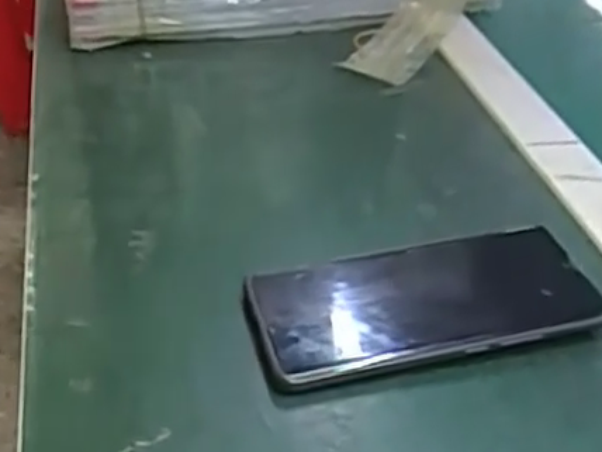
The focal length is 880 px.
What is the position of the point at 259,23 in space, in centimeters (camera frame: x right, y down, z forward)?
(-3.1, -15.1, 65.2)

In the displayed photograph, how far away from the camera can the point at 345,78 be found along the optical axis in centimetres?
61.9

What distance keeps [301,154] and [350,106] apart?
0.187 ft

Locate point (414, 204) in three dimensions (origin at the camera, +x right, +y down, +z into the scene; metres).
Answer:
(0.064, -0.012, 0.499)

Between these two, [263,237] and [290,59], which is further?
[290,59]

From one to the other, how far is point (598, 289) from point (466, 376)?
0.08m

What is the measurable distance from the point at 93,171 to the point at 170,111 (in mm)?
88

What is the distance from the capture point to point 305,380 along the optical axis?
0.39 m

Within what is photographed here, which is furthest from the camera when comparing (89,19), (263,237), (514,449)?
(89,19)

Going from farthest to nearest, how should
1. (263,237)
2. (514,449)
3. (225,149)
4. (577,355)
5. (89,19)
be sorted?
(89,19) > (225,149) > (263,237) > (577,355) > (514,449)

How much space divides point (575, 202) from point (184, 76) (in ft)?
0.93

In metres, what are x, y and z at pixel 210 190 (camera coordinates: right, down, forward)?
(-0.053, -0.020, 0.506)

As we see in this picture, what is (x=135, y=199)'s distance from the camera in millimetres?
497

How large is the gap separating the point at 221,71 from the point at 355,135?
5.06 inches

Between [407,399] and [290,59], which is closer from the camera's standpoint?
[407,399]

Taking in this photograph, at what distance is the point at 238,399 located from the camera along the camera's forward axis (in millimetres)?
384

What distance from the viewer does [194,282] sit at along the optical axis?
1.461ft

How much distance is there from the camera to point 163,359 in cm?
40.2

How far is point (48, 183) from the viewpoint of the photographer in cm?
51.8

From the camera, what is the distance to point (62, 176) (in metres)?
0.52

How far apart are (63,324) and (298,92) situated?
0.27 m

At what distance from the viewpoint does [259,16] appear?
64.7cm

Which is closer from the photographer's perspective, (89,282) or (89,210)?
(89,282)
